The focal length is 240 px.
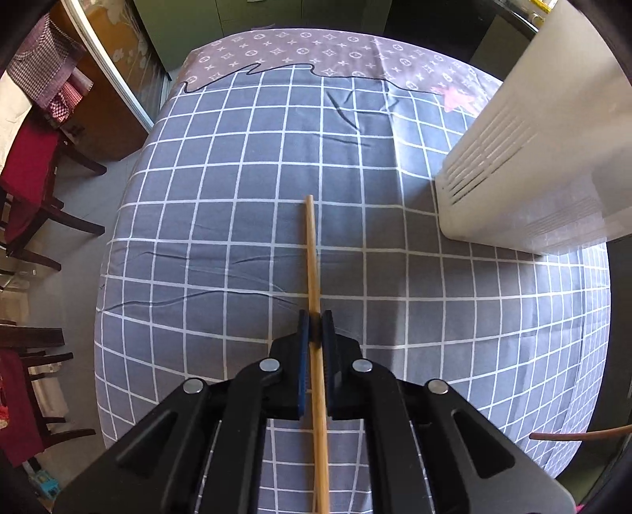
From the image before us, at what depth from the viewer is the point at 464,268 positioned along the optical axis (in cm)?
13.8

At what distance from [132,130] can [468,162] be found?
4.193 feet

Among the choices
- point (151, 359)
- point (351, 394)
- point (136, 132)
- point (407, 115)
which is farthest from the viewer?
point (136, 132)

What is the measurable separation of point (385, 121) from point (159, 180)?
0.17 metres

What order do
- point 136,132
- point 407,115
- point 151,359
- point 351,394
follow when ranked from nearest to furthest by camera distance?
point 351,394 → point 151,359 → point 407,115 → point 136,132

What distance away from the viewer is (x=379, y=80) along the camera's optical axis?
169mm

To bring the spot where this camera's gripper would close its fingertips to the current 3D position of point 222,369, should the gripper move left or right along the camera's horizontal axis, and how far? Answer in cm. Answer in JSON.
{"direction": "left", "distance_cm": 5.2}

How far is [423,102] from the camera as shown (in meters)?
0.17

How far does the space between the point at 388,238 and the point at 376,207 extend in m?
0.02

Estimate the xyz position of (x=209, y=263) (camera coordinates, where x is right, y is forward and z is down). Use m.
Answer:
(-0.061, 0.134, 0.002)

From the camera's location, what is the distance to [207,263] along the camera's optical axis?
0.13 m

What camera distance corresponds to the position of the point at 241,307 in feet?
0.43

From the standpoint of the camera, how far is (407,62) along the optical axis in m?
0.18

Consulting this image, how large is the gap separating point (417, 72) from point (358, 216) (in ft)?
0.61

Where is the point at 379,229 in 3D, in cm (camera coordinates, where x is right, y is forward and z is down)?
(3.9, 14.1, -1.8)

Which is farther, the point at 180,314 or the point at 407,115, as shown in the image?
the point at 407,115

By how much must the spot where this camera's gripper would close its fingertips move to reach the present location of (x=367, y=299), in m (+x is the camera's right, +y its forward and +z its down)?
(0.030, 0.002, -0.012)

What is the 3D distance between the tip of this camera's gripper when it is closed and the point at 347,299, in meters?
0.02

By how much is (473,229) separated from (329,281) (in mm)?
89

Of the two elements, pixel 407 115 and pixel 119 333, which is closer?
pixel 119 333

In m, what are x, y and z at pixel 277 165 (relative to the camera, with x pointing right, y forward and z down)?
(-0.024, 0.148, -0.060)

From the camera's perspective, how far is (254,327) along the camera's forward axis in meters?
0.13

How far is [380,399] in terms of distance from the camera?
64 millimetres

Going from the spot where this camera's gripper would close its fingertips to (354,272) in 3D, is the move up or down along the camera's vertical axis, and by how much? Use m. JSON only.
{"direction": "up", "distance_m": 0.027}

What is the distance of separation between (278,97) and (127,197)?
0.466 ft

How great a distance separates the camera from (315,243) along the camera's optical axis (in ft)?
0.45

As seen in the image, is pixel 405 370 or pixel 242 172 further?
pixel 242 172
